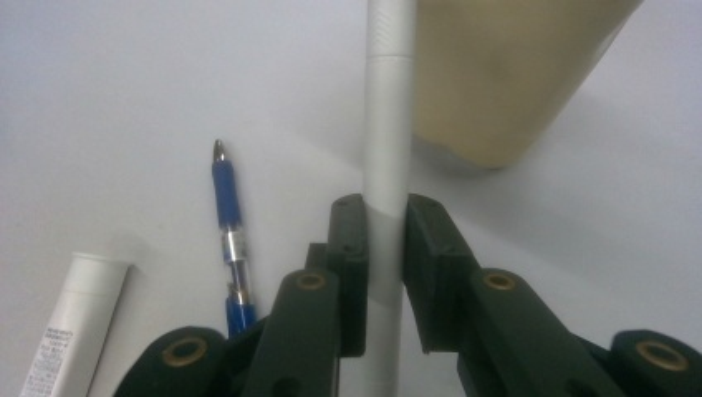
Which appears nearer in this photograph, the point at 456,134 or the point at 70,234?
the point at 456,134

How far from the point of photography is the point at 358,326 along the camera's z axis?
0.075 m

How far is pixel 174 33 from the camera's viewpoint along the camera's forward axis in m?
0.251

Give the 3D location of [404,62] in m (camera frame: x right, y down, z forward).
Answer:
(0.013, -0.032, 0.085)

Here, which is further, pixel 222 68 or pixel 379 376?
pixel 222 68

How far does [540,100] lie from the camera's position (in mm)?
124

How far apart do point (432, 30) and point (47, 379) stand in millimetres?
216

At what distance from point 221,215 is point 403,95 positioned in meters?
0.136

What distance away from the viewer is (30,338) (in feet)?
0.623

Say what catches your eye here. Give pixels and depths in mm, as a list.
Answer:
- silver-white pen (386, 116): 86 mm

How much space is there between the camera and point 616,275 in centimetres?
16.7

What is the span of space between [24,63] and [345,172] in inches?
9.98

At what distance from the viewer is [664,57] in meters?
0.203

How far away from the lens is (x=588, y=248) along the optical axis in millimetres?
172

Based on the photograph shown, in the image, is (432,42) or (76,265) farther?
(76,265)

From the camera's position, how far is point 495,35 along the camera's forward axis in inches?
4.19

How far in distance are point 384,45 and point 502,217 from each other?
12.8 centimetres

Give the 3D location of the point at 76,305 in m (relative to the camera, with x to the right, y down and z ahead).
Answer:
(-0.129, 0.050, 0.168)
